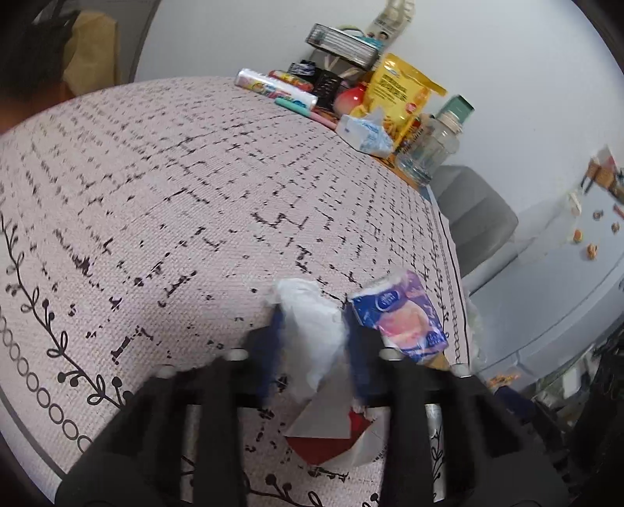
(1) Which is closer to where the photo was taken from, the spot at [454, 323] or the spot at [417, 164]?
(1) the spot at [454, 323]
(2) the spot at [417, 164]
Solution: 1
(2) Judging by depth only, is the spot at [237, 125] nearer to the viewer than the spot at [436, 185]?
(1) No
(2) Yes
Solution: 2
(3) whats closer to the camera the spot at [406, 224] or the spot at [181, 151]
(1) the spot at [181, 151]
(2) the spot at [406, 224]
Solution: 1
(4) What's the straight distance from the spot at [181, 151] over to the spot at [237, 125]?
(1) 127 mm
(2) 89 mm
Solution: 1
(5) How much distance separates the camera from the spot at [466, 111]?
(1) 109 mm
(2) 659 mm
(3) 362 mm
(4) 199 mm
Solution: 2
